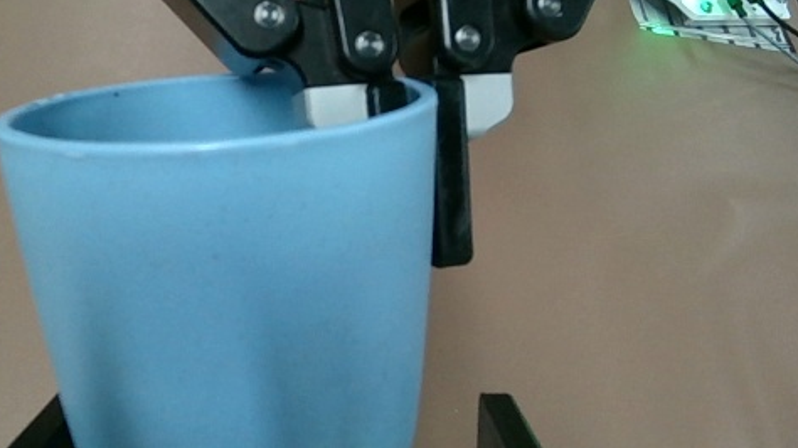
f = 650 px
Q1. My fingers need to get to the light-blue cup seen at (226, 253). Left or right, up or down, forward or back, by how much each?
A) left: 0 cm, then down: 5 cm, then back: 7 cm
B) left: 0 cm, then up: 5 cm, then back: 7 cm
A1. B) left: 0 cm, then up: 5 cm, then back: 7 cm

